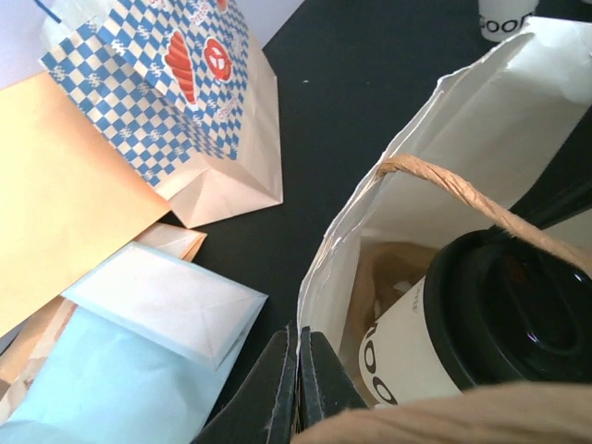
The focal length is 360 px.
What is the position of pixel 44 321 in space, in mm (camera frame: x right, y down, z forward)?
(-330, 127, 468)

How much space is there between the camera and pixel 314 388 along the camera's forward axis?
6.4cm

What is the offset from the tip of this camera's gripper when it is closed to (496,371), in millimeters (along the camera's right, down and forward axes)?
(72, 21, 36)

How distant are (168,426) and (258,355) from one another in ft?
0.36

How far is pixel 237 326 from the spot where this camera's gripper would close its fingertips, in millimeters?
312

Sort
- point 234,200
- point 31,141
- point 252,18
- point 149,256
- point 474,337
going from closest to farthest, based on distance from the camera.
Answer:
1. point 474,337
2. point 31,141
3. point 149,256
4. point 234,200
5. point 252,18

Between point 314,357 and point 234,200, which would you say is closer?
point 314,357

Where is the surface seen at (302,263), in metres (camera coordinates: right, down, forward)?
(0.007, 0.046, 0.436)

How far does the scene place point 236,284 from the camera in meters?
0.44

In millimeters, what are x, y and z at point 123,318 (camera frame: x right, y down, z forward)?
(-188, 102, 389)

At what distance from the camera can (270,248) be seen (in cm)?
46.5

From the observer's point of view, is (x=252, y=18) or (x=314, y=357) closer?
(x=314, y=357)

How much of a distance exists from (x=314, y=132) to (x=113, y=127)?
0.27 metres

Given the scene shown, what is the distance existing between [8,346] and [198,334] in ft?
1.07

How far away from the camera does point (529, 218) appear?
13.4 centimetres

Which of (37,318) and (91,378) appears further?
(37,318)

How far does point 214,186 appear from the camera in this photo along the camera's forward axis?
490mm

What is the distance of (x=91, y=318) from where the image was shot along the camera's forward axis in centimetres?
42.4

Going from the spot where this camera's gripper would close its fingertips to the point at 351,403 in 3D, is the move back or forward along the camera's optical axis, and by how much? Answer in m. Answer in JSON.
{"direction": "back", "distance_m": 0.038}

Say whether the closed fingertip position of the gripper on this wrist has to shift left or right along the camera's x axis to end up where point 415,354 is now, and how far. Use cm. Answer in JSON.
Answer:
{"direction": "right", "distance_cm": 5.3}

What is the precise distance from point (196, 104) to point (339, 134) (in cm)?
22.0

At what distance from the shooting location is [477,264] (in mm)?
153

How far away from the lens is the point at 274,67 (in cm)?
66.2

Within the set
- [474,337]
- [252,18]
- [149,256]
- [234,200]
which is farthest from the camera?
[252,18]

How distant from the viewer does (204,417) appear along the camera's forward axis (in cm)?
36.4

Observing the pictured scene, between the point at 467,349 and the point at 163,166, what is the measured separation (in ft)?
1.31

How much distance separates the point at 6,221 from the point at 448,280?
0.43m
